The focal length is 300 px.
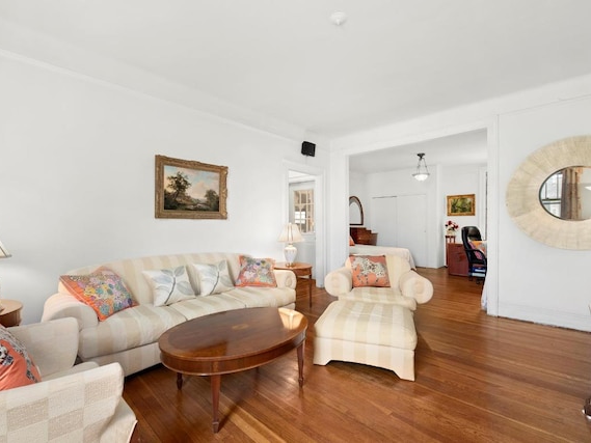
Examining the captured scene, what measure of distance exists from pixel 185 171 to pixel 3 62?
66.8 inches

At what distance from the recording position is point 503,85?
3491 mm

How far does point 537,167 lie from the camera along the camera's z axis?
140 inches

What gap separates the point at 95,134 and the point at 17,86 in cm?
62

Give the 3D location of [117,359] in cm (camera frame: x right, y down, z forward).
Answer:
(-128, 100, 218)

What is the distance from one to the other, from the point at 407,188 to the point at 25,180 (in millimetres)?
7649

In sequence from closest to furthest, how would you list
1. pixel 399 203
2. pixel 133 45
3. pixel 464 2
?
pixel 464 2 < pixel 133 45 < pixel 399 203

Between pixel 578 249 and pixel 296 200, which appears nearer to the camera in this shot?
pixel 578 249

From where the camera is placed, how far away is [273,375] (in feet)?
7.63

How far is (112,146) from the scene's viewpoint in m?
2.99

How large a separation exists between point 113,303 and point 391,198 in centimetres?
737

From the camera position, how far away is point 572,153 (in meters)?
3.36

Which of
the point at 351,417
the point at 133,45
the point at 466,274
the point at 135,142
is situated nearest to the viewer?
the point at 351,417

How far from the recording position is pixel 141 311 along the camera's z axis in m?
2.48

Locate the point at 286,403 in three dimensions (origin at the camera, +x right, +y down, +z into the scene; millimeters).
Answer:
(-61, 1181, 1965)

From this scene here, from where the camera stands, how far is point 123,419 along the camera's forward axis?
115cm

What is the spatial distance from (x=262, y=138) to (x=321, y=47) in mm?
1909

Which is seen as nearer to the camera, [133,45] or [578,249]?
[133,45]

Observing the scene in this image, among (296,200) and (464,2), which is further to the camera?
(296,200)

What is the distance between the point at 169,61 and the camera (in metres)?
2.94

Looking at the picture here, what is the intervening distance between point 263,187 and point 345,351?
269 cm

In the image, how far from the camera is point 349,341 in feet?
7.88

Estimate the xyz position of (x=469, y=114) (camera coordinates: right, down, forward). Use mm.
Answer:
(2333, -1431, 4063)
